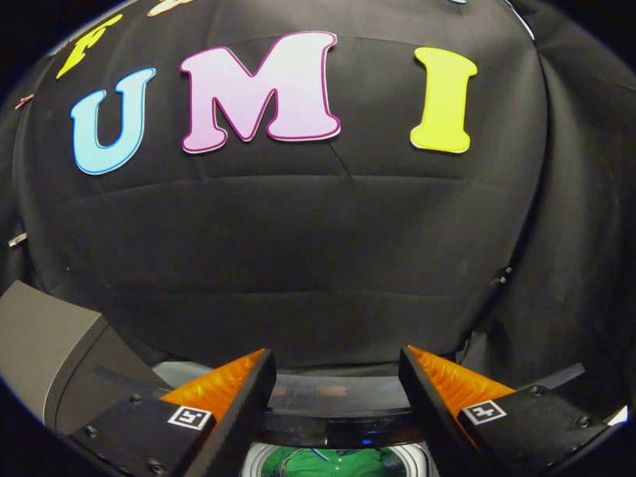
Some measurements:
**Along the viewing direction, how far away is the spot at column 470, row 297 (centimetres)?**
72.5

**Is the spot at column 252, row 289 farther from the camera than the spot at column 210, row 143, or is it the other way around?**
spot at column 252, row 289

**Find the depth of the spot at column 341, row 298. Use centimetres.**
69.7

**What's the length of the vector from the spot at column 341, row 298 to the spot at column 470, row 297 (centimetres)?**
44.1

